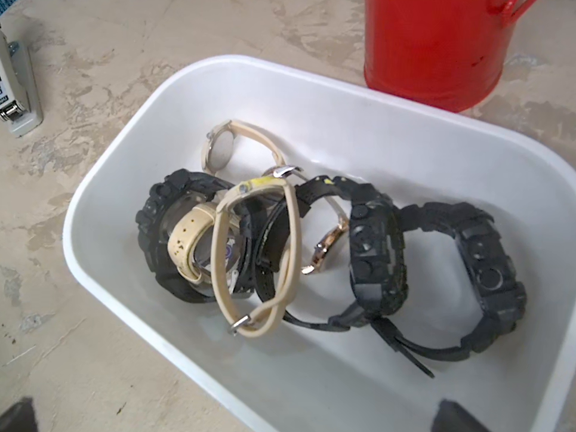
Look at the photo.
Comparing the spot at pixel (325, 156) with the spot at pixel (75, 162), the nearer to the camera is the spot at pixel (325, 156).
The segment joining the spot at pixel (332, 324) and the spot at pixel (420, 162) has a length of 4.0in.
The camera sees the spot at pixel (105, 168) at a depth of 9.7in.
The distance from the camera to the spot at pixel (59, 132) is 14.2in.
The real-world distance between the spot at pixel (75, 162) and the spot at pixel (325, 156) is approximately 8.7in.
The range from the camera to the spot at pixel (322, 372) is 9.1in.
The z-distance from the camera to the spot at pixel (420, 162) is 9.5in.
